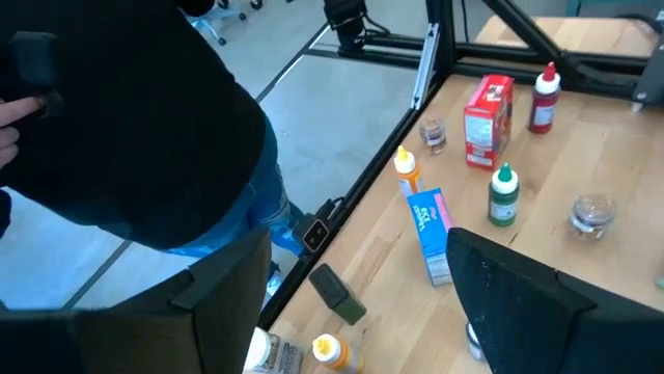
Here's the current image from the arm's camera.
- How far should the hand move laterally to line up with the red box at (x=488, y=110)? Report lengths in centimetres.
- The left/right gap between the gripper fingers and the red box at (x=488, y=110) measures 19.2 cm right.
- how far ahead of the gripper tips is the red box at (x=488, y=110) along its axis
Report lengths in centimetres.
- For the fingertips to be even with the red box at (x=488, y=110), the arm must advance 34.4 cm.
